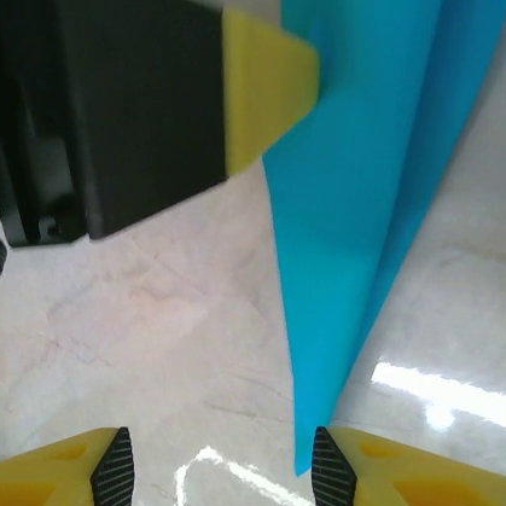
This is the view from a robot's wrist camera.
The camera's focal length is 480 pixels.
- the blue paper at 333,170 left/right of gripper: right
- gripper line to the blue paper at 333,170, vertical (wrist cam): 4.0 centimetres up
- TCP to the blue paper at 333,170 along tool axis: 6.2 centimetres
